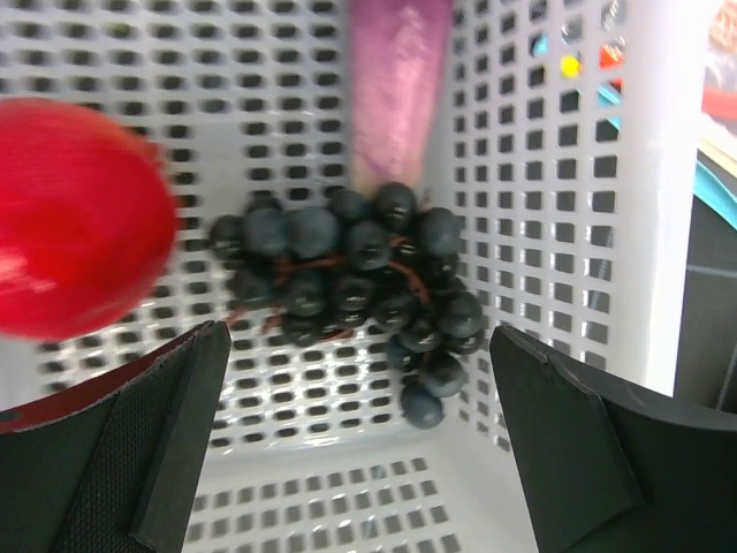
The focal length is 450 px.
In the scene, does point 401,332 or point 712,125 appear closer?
point 401,332

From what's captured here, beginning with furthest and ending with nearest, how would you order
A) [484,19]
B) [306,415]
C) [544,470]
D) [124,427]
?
[306,415] → [484,19] → [544,470] → [124,427]

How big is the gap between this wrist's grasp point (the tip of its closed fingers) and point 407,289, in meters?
0.033

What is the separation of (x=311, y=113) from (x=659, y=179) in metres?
0.130

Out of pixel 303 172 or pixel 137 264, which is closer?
pixel 137 264

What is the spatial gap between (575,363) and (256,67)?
16.2 centimetres

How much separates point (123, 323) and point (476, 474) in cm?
16.9

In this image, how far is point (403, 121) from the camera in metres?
0.170

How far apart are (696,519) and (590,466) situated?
24 millimetres

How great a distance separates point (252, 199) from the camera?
0.190 m

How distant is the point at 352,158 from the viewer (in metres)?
0.177

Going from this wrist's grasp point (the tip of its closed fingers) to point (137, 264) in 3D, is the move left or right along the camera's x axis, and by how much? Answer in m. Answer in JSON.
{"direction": "left", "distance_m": 0.065}

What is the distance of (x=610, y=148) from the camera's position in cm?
12.9

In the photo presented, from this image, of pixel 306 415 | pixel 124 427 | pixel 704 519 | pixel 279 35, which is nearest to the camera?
pixel 704 519

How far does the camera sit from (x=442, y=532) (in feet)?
0.593

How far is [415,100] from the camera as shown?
167 mm

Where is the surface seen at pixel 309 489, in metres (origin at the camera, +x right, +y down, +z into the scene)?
(-0.028, 0.098, 0.209)

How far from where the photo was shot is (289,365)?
0.211 metres

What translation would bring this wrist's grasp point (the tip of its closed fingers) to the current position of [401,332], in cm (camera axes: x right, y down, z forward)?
(1.6, 0.3, 3.3)

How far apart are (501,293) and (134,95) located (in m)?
0.166

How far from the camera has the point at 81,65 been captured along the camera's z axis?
0.171 meters

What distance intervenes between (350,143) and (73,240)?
0.109 meters

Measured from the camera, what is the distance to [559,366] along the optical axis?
3.97 inches

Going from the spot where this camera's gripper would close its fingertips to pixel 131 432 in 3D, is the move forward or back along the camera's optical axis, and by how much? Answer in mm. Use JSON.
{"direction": "back", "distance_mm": 62}

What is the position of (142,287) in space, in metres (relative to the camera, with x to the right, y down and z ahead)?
(-0.071, 0.003, 0.140)

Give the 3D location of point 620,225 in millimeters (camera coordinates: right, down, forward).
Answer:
(74, -16, 133)

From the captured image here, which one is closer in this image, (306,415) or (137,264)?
(137,264)
